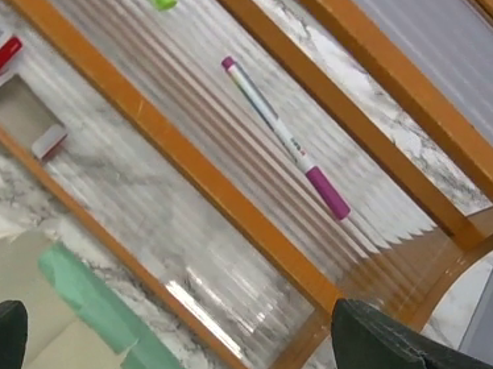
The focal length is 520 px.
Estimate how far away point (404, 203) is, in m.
0.577
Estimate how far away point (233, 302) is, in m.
0.498
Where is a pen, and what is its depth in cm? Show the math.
Location: (334, 200)
Edge pixels: (226, 58), (345, 216)
Size in the image = √((345 − 226)² + (216 − 58)²) = 198 px
True size ≈ 14.2 cm
Depth = focal length × true size ÷ size in the image = 520 × 14.2 ÷ 198 = 37.3 cm
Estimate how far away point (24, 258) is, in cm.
22.4
